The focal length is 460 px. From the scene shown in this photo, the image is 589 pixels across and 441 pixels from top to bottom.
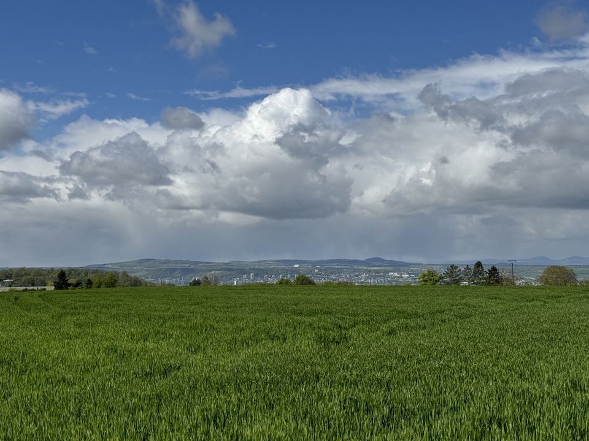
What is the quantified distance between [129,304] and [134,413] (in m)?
28.1

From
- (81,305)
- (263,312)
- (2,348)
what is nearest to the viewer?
(2,348)

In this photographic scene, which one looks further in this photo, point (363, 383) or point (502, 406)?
point (363, 383)

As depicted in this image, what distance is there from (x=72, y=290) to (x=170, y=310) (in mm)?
40536

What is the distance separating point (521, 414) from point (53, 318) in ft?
79.4

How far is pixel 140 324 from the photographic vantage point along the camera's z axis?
20.3 metres

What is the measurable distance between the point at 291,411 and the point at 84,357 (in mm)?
8005

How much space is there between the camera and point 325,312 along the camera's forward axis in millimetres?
26000

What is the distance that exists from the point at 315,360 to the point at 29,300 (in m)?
38.6

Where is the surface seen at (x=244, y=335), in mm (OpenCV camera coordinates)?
(-1791, 4142, 16375)

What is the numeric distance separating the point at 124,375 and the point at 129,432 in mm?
4692

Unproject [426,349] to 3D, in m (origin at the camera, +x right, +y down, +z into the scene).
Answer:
(3.77, 3.70, 13.09)

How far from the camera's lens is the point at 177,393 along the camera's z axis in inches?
330

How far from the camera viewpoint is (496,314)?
1002 inches

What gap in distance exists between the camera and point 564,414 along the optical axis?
21.4 ft

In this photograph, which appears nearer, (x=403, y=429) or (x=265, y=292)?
(x=403, y=429)

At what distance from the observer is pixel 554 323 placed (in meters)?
20.1

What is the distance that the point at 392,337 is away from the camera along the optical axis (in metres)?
16.0

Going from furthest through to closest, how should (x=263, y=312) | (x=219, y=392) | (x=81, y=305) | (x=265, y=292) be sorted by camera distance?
(x=265, y=292)
(x=81, y=305)
(x=263, y=312)
(x=219, y=392)

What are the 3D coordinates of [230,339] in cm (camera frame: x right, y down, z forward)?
(-221, 410, 1578)

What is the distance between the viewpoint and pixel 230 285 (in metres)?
71.6

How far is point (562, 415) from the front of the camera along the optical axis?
21.3 feet
